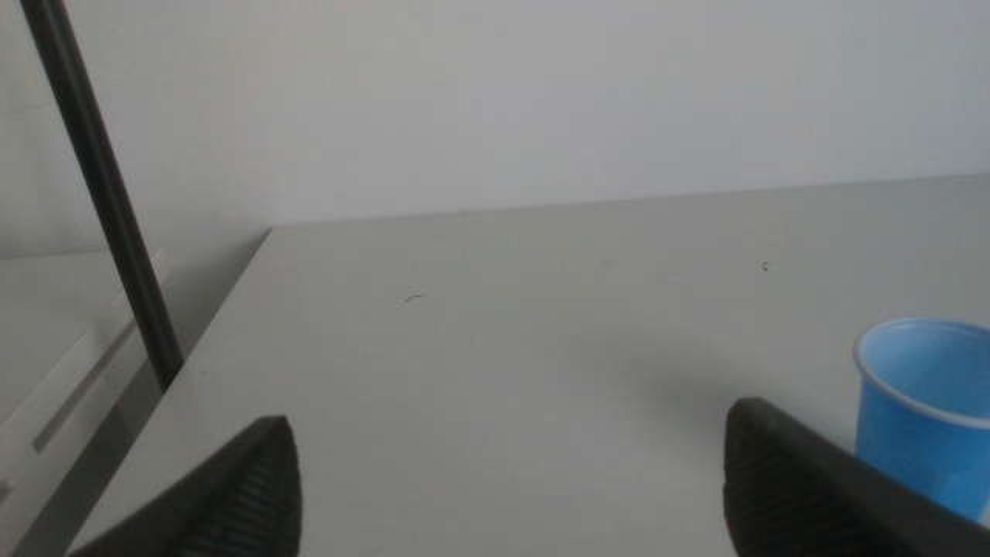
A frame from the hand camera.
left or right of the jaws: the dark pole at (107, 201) left
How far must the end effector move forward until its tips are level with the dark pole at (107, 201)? 30.8 centimeters
